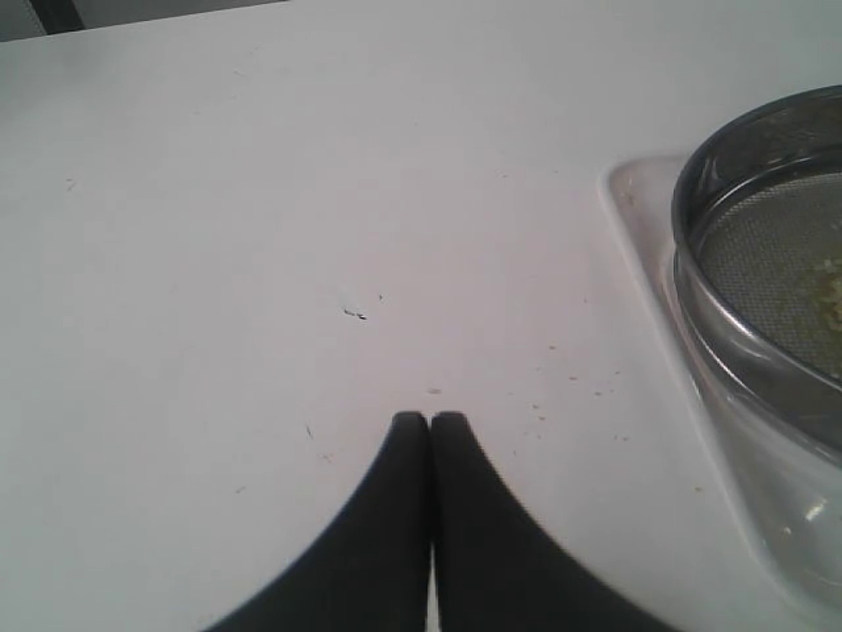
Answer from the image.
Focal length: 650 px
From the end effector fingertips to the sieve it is twenty-nine centimetres.
